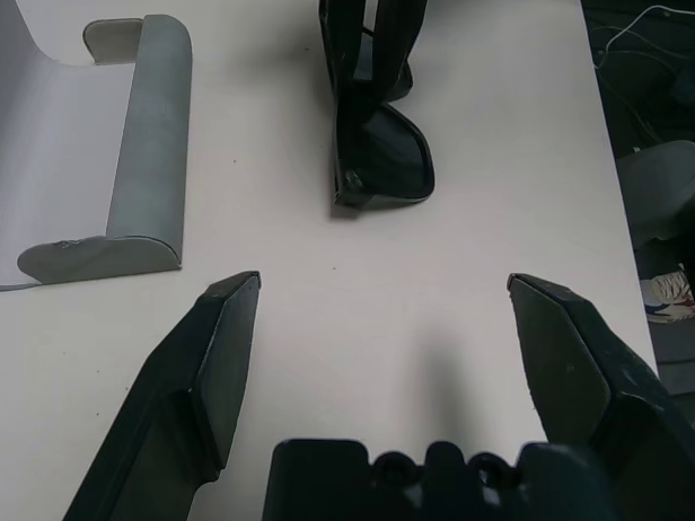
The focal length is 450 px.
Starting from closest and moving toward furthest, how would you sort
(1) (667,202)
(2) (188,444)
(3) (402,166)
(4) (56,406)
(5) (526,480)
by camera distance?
(5) (526,480)
(2) (188,444)
(4) (56,406)
(3) (402,166)
(1) (667,202)

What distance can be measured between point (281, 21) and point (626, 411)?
289mm

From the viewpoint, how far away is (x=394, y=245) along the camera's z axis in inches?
7.57

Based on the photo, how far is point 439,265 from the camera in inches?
7.36

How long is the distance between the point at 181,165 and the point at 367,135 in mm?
87

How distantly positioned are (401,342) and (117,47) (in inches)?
8.81

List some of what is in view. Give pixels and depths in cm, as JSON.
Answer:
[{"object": "sunglasses", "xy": [383, 157], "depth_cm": 20.3}, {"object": "case", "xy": [100, 144], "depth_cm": 21.8}]

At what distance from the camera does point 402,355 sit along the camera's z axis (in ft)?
0.543

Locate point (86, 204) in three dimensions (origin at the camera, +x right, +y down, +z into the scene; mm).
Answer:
(-117, -25, 199)

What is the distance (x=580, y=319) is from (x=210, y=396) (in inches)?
3.03

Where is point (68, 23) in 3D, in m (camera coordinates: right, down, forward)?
(-0.176, -0.150, 0.278)

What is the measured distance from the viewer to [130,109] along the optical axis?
0.202 metres

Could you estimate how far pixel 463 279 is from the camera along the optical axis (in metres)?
0.184

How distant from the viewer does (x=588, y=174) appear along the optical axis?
8.46 inches

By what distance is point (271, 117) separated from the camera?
9.23 inches

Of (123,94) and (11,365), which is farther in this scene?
(123,94)

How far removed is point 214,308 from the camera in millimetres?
99

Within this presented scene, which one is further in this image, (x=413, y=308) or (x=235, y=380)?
(x=413, y=308)
